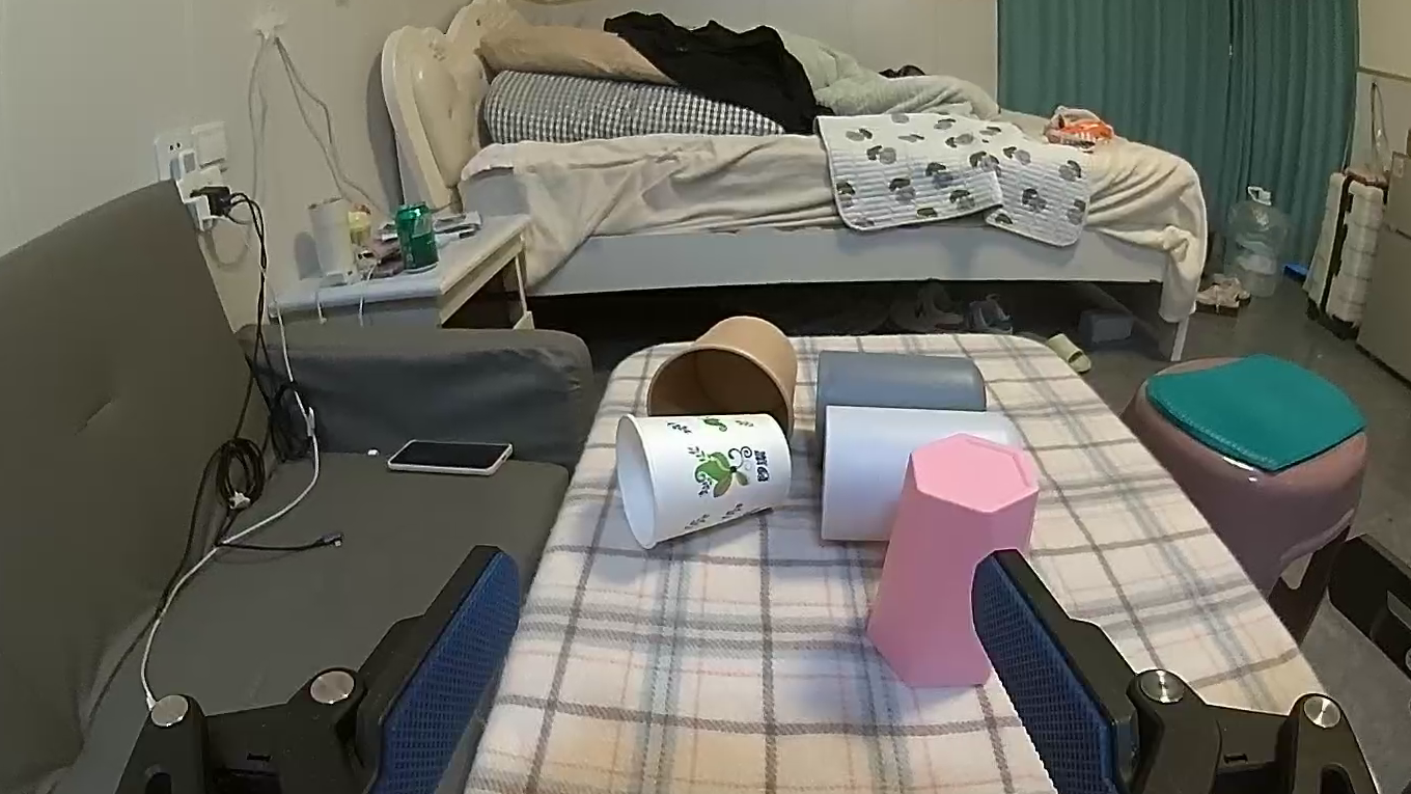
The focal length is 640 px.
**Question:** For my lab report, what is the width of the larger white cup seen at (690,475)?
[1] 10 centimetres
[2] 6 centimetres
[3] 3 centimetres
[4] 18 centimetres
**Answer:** 2

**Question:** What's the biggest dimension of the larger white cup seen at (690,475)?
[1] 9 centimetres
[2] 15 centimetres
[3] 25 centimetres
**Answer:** 1

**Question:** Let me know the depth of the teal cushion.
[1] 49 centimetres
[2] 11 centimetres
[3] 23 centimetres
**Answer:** 1

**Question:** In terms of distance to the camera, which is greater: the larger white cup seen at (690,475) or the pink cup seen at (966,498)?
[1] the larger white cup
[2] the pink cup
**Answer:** 1

